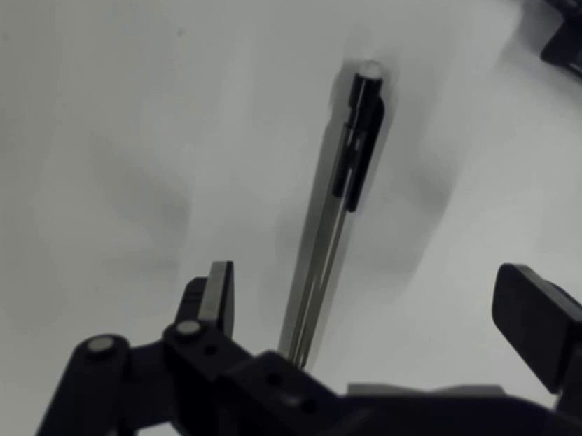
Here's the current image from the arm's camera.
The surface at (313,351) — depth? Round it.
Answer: 20 cm
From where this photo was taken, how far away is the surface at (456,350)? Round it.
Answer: 21 cm
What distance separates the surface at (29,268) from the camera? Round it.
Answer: 17 cm
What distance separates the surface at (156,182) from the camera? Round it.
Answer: 16 cm
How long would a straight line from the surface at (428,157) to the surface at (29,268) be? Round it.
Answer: 15 cm
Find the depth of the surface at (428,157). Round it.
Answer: 16 cm
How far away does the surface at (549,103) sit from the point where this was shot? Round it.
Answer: 16 cm
